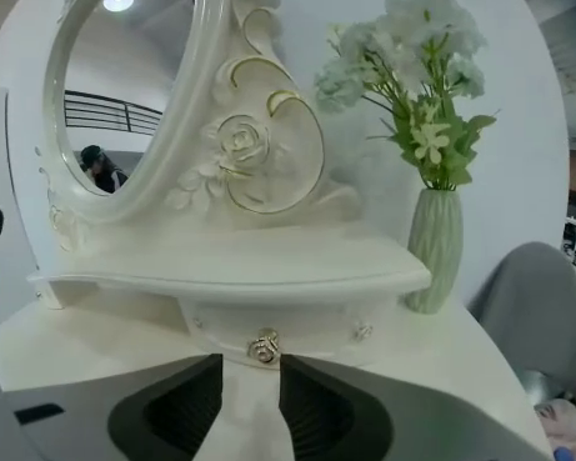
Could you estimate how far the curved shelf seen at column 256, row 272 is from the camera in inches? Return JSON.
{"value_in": 4.3}
